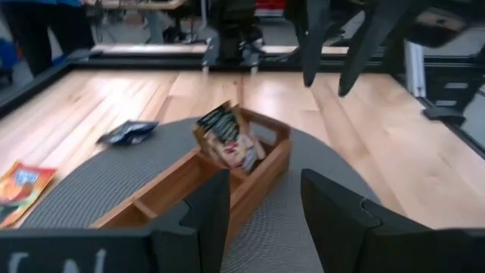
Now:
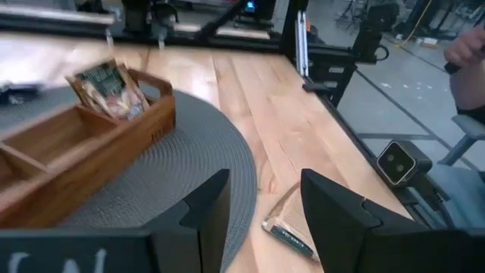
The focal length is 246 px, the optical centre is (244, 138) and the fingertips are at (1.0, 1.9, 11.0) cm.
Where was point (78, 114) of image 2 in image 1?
[197, 161]
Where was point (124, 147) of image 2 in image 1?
[247, 203]
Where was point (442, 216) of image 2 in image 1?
out of view
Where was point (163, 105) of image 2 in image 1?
[282, 151]
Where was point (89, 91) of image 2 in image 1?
[209, 139]
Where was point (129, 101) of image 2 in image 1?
[244, 146]
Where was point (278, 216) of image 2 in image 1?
out of view
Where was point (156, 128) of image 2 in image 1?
[274, 176]
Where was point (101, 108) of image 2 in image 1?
[218, 155]
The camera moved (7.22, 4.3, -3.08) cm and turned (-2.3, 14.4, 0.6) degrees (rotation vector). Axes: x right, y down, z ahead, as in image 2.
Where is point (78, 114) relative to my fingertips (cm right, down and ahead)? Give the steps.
Same point in image 1: (197, 161)
Lens distortion: small
With the camera's turn undone = (197, 161) rotated by (2.3, -14.4, -0.6) degrees = (129, 153)
Shift in x = 129 − 78 = 51 px
Pixels from centre = 129 − 244 = -115 px
Depth = (focal length × move right − pixels from centre × move ahead) ÷ shift = (246 × 7.22 − (-115) × (-3.08)) ÷ 51 = (1776.12 − 354.2) ÷ 51 = 1421.92 ÷ 51 = 27.9 cm
Right of the camera ≈ -19.0 cm
Down from the camera ≈ -2.8 cm
From the fingertips = (right, down, depth) − fingertips = (-19.0, -2.8, 27.9) − (1.0, 1.9, 11.0) = (-20.0, -4.7, 16.9) cm
If I closed now, would that point be between the fingertips? no
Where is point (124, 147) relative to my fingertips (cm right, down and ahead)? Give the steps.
Same point in image 1: (247, 203)
Lens distortion: small
With the camera's turn undone = (247, 203) rotated by (2.3, -14.4, -0.6) degrees = (185, 194)
Shift in x = 185 − 124 = 61 px
Pixels from centre = 185 − 244 = -59 px
Depth = (focal length × move right − pixels from centre × move ahead) ÷ shift = (246 × 7.22 − (-59) × (-3.08)) ÷ 61 = (1776.12 − 181.72) ÷ 61 = 1594.4 ÷ 61 = 26.1 cm
Right of the camera = (x − centre x) × depth ÷ focal length = (124 − 244) × 26.1 ÷ 246 = -12.7 cm
Down from the camera = (y − centre y) × depth ÷ focal length = (147 − 138) × 26.1 ÷ 246 = 1.0 cm
From the fingertips = (right, down, depth) − fingertips = (-12.7, 1.0, 26.1) − (1.0, 1.9, 11.0) = (-13.7, -0.9, 15.1) cm
If I closed now, would that point be between the fingertips? no
